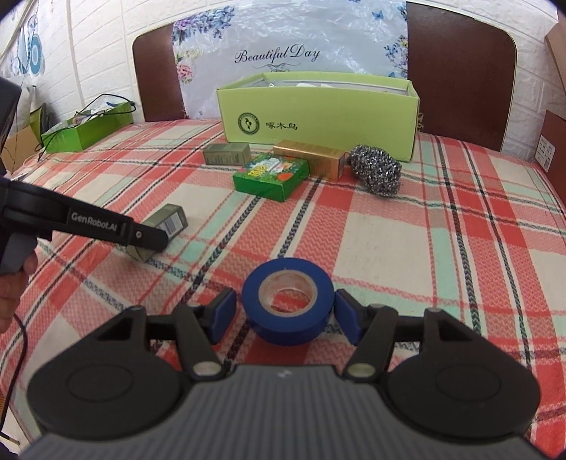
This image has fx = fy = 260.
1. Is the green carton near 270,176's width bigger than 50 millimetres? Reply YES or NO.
YES
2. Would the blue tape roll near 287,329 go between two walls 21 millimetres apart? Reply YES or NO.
NO
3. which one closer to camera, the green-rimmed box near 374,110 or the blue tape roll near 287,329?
the blue tape roll
